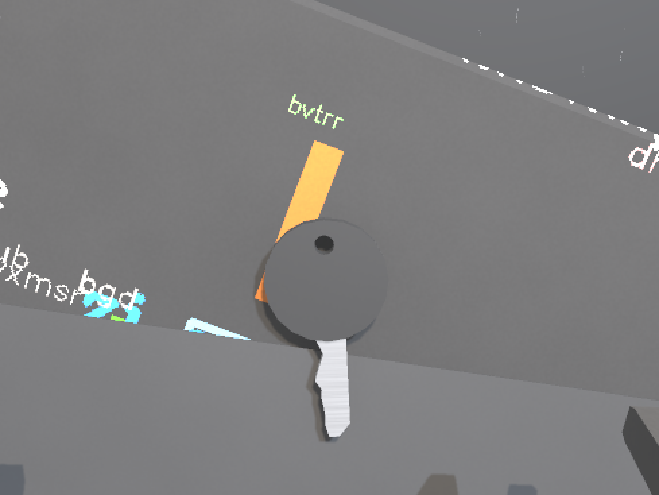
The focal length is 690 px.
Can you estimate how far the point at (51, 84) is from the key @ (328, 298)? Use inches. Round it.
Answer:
~3 inches.
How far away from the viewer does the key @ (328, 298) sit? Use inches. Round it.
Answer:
~6 inches.
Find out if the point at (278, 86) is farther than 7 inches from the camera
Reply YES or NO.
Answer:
NO.
